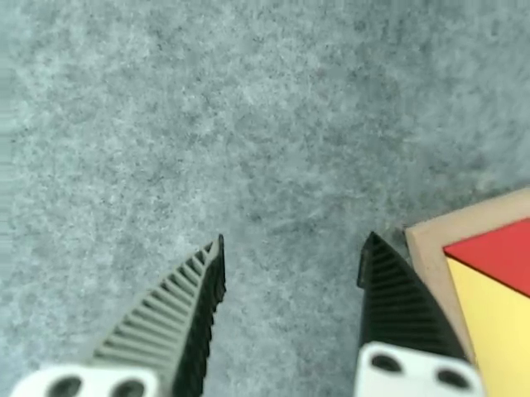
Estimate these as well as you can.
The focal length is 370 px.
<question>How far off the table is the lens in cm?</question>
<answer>It's 15.1 centimeters up.</answer>
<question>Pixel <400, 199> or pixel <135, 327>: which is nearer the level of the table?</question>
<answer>Pixel <400, 199> is lower.</answer>
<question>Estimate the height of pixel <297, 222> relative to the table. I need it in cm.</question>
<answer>It's 0.0 centimeters up.</answer>
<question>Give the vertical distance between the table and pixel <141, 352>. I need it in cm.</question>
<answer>Its height is 7.4 centimeters.</answer>
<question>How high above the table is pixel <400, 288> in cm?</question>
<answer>It's 5.4 centimeters up.</answer>
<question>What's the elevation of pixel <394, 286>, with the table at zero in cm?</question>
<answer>It's 5.3 centimeters up.</answer>
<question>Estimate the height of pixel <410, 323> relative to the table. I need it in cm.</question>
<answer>It's 6.8 centimeters up.</answer>
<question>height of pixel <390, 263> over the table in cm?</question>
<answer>Its height is 4.2 centimeters.</answer>
